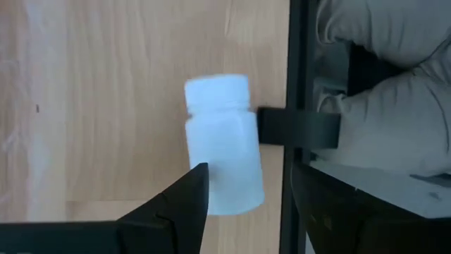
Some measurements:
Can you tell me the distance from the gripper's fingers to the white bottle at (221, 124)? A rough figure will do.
1 inch.
